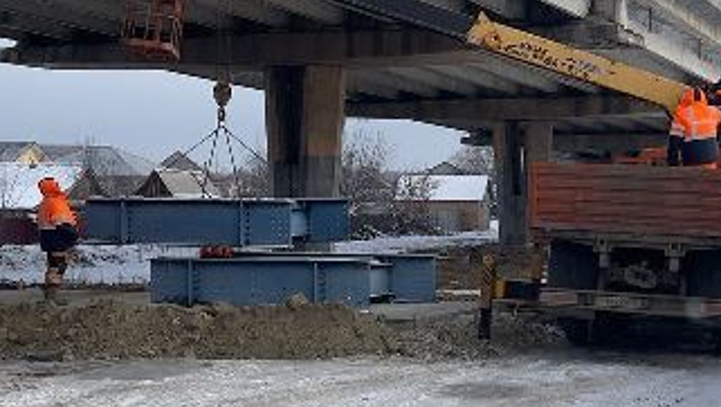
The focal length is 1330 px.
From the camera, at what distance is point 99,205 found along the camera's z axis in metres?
19.3

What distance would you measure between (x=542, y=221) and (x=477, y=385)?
256 cm

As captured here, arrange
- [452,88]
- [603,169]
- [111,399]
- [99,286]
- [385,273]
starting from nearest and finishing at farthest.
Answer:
[111,399] < [603,169] < [385,273] < [99,286] < [452,88]

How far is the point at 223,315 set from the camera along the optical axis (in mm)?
13590

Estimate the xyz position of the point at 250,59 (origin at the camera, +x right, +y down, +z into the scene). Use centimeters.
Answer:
(-231, -304, 2812)

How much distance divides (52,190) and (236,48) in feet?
37.2

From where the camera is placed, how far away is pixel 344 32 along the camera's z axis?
26.5 meters

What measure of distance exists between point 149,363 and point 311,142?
17.1 m

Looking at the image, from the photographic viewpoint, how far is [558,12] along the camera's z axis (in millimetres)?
22472

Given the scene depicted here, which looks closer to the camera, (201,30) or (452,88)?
(201,30)

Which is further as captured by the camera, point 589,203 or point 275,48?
point 275,48

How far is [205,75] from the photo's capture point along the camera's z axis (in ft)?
115

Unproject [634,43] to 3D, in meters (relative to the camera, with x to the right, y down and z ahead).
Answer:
(4.89, -2.85, 23.38)

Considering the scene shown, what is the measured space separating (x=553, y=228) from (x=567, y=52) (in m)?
3.41

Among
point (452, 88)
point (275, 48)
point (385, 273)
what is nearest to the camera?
point (385, 273)

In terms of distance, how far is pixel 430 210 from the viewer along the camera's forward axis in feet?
224

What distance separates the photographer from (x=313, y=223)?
19.7 m

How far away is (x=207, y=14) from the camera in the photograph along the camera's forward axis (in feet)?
85.1

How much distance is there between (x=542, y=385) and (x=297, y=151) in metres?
19.0

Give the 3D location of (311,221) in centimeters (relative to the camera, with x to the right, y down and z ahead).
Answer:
(-72, 26, 1970)

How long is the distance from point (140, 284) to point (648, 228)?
1335cm

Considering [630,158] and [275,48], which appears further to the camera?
[275,48]

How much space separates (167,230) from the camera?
18.7 meters
